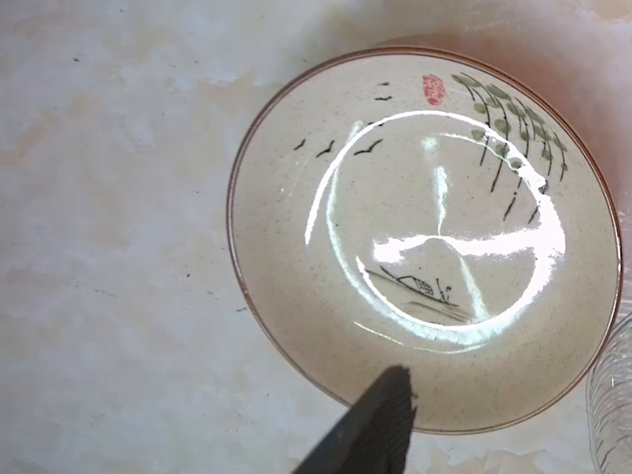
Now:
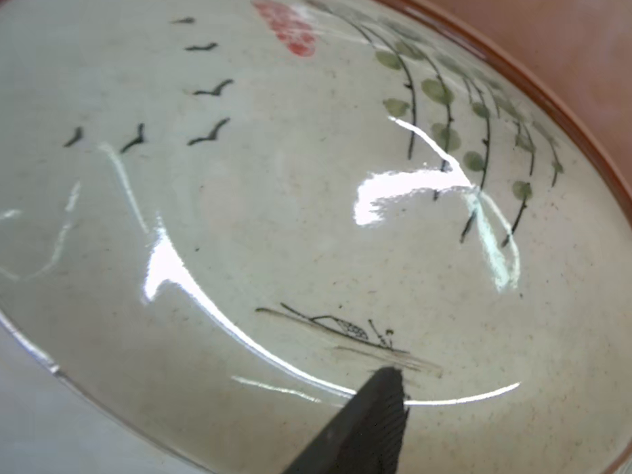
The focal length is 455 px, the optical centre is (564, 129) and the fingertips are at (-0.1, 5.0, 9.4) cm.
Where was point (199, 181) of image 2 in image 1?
[352, 178]
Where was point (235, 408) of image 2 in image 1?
[335, 345]
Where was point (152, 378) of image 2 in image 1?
[291, 312]
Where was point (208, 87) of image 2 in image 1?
[377, 121]
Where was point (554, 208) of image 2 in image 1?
[560, 196]
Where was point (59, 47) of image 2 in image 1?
[316, 98]
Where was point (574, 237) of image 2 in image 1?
[571, 214]
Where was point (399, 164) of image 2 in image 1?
[474, 168]
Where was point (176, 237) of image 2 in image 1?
[329, 215]
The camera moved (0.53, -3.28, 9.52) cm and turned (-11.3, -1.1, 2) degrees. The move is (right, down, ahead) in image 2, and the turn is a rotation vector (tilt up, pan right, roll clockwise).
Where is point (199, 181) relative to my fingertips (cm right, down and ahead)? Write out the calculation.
Match in image 1: (352, 178)
Lens distortion: small
Without the rotation = (352, 178) rotated by (11.3, 1.1, -2) degrees = (363, 95)
Parallax in x = 363 − 199 = 164 px
Pixels from centre = 363 − 564 = -201 px
Depth = (focal length × move right − pixels from centre × move ahead) ÷ parallax = (455 × 0.53 − (-201) × 9.52) ÷ 164 = (241.15 − (-1913.52)) ÷ 164 = 2154.67 ÷ 164 = 13.1 cm
Right of the camera = (x − centre x) × depth ÷ focal length = (199 − 564) × 13.1 ÷ 455 = -10.5 cm
Down from the camera = (y − centre y) × depth ÷ focal length = (181 − 129) × 13.1 ÷ 455 = 1.5 cm
From the fingertips = (right, down, depth) − fingertips = (-10.5, 1.5, 13.1) − (-0.1, 5.0, 9.4) = (-10.4, -3.5, 3.7) cm
If I closed now, would that point be between the fingertips? no
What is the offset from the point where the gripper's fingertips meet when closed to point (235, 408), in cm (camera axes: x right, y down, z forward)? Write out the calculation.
Match in image 1: (335, 345)
Lens distortion: small
Without the rotation = (335, 345) rotated by (11.3, 1.1, -2) degrees = (367, 249)
Parallax in y = 249 − 408 = -159 px
Pixels from centre = 249 − 129 = 120 px
Depth = (focal length × move down − pixels from centre × move ahead) ÷ parallax = (455 × (-3.28) − 120 × 9.52) ÷ (-159) = (-1492.4 − 1142.4) ÷ (-159) = -2634.8 ÷ (-159) = 16.6 cm
Right of the camera ≈ -12.1 cm
Down from the camera ≈ 9.6 cm
From the fingertips = (right, down, depth) − fingertips = (-12.1, 9.6, 16.6) − (-0.1, 5.0, 9.4) = (-12.0, 4.6, 7.2) cm
If I closed now, would that point be between the fingertips? no
